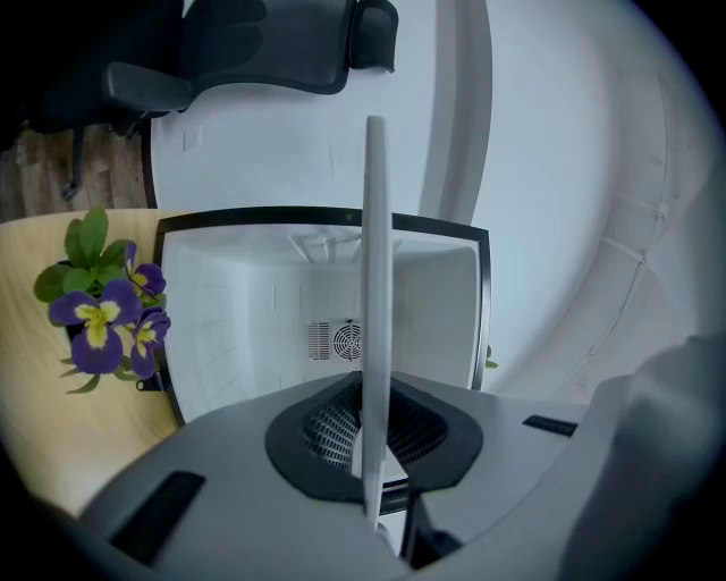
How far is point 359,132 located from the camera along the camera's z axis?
459 mm

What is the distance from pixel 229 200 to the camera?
0.492 m

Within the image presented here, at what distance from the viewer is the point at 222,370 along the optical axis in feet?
0.780

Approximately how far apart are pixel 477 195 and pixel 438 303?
1.614 feet

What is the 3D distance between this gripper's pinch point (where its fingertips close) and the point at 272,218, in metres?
0.171

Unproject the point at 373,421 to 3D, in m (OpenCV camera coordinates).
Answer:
(0.005, 0.069, 0.076)

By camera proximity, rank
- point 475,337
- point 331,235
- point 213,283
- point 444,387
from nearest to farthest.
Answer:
point 444,387, point 331,235, point 475,337, point 213,283

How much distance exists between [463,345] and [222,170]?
2.806ft

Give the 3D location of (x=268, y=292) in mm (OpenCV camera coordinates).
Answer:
(-206, 6, 339)

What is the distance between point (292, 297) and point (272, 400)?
30.6 centimetres

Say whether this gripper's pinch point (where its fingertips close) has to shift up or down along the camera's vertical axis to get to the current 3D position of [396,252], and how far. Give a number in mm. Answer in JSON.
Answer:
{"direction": "up", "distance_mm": 107}

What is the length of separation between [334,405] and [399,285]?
327 millimetres

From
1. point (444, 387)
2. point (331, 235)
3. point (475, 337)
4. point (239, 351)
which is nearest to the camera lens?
point (444, 387)

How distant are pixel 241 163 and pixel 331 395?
2.443 feet

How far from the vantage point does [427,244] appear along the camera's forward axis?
201 mm

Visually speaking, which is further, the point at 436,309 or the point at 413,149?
the point at 413,149

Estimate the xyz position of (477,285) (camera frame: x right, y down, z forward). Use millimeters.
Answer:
(149, -5, 202)

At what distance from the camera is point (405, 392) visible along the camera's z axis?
0.079 meters

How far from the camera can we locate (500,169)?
16.87 inches

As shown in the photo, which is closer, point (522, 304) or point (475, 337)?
point (475, 337)

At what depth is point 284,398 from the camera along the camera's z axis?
2.76 inches

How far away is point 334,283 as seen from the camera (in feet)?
1.198

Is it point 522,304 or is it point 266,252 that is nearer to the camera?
point 266,252

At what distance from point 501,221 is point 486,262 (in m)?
0.559

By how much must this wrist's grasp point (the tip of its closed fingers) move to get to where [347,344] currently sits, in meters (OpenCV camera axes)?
(-0.044, 0.068, 0.255)

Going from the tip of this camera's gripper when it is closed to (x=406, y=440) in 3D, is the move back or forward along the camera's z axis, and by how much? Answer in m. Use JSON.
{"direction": "back", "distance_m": 0.037}

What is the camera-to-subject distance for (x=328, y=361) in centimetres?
36.6
